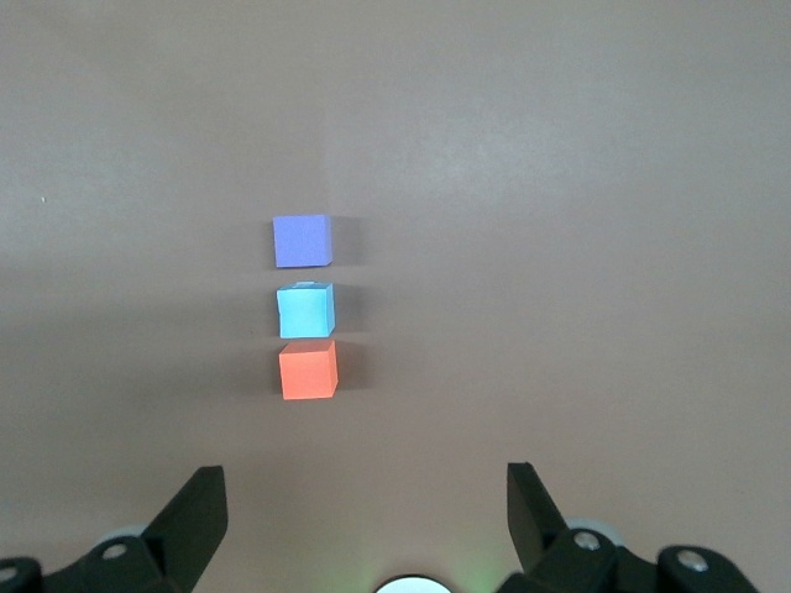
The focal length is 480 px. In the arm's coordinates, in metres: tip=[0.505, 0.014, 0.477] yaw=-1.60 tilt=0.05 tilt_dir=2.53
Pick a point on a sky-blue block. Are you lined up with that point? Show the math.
Sky-blue block: at (305, 303)
Spot straight below the gripper: (395, 287)
Offset right in the image ≈ -0.109 m
Offset up in the image ≈ -0.009 m
Image right, in the arm's axes = (cos(yaw), sin(yaw)) = (cos(-1.60), sin(-1.60)) = (-0.029, -1.000)
Image up, in the arm's axes = (-sin(yaw), cos(yaw)) = (1.000, -0.029)
Move = offset right * image right + offset up * image up = -0.109 * (-0.029, -1.000) + (-0.009) * (1.000, -0.029) = (-0.006, 0.109) m
New position = tip + move = (0.505, 0.014) + (-0.006, 0.109) = (0.499, 0.123) m
Distance to move = sqrt((-0.006)^2 + 0.109^2) = 0.109 m
Lined up (within 0.02 m)? 0.109 >= 0.02, so no
